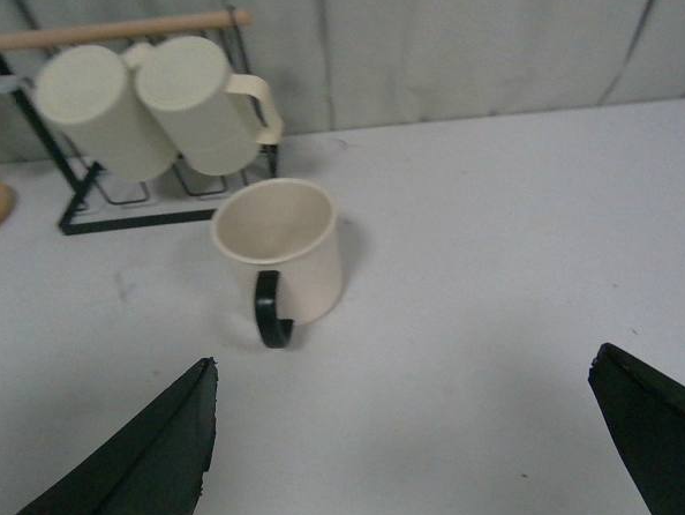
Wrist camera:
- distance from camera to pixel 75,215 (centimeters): 51.0
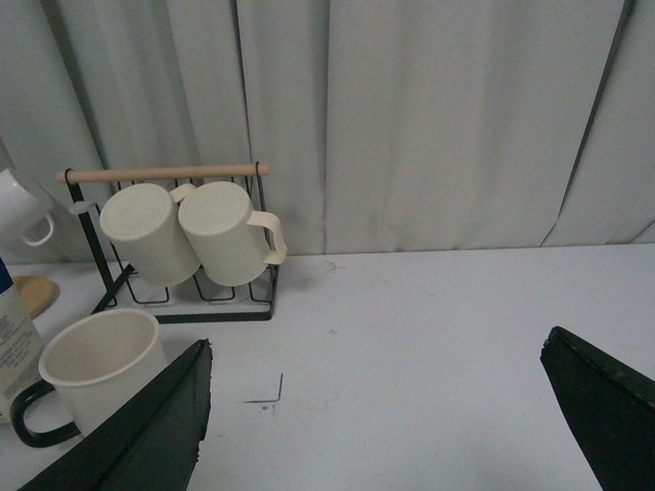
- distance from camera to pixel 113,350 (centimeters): 39.6
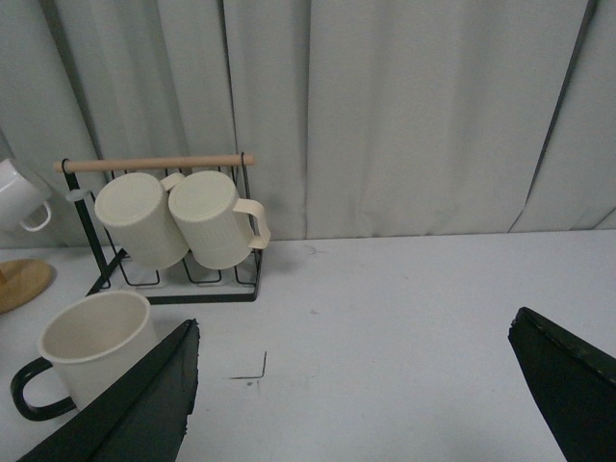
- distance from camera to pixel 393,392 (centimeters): 38.4
